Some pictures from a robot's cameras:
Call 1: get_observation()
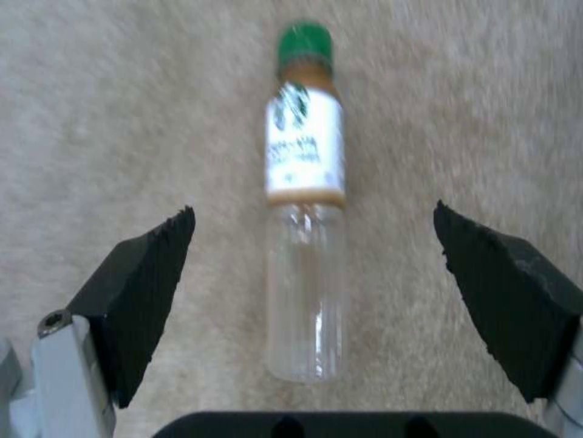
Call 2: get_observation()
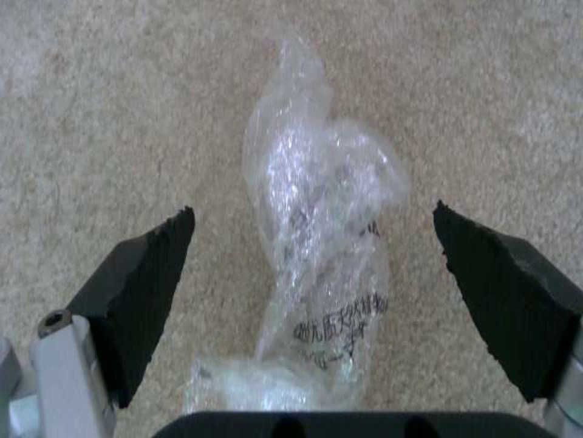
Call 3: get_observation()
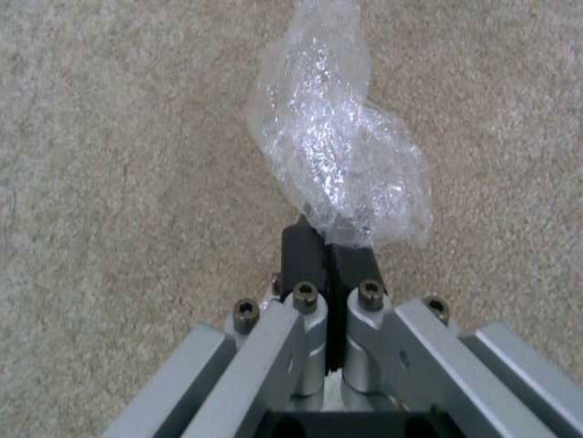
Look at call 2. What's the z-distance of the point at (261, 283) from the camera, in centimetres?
21
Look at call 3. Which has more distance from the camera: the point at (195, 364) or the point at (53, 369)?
point at (53, 369)
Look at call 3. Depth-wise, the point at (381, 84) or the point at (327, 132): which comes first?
point at (327, 132)
